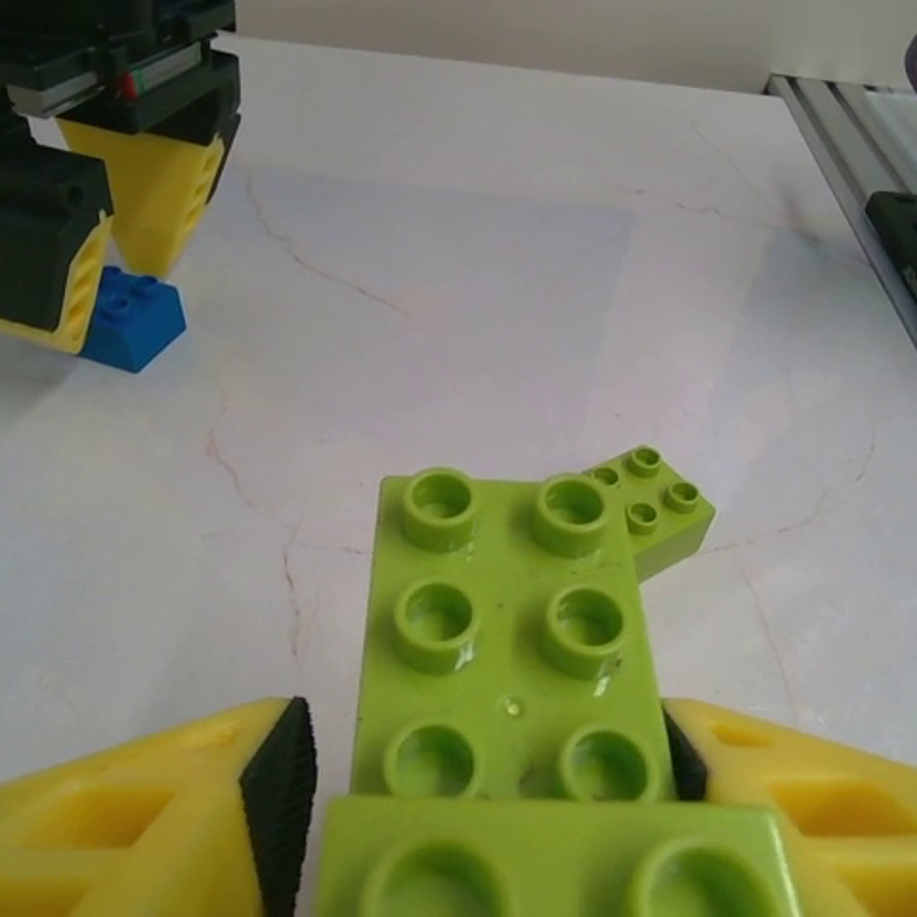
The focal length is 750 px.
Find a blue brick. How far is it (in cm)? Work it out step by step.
Pixel: (138, 323)
Opposite edges: (125, 369), (150, 278)
Apparent size = sqrt((150 - 125)**2 + (369 - 278)**2) = 94 px
True size ~ 3.6 cm
Distance = focal length * true size / apparent size = 750 * 3.6 / 94 = 28.7 cm
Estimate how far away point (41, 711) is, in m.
0.18
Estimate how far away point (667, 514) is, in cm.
21.4
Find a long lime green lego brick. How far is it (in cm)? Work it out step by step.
Pixel: (405, 858)
Opposite edges: (325, 856), (784, 856)
Apparent size = 784 - 325 = 459 px
True size ~ 3.5 cm
Distance = focal length * true size / apparent size = 750 * 3.5 / 459 = 5.7 cm
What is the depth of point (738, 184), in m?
0.42
